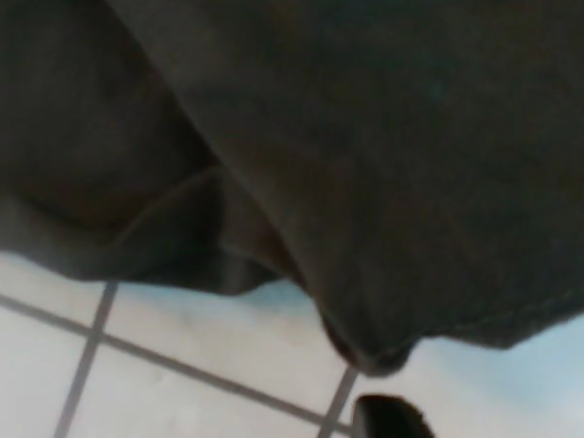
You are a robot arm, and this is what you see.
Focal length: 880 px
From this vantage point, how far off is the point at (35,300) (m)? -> 0.171 m
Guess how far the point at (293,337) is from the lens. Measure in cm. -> 17.0 cm
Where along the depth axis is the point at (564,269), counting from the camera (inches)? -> 5.7 in
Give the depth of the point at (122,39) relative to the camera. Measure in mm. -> 158 mm
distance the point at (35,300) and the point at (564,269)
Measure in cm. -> 9.7 cm
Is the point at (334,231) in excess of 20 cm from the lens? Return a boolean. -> False
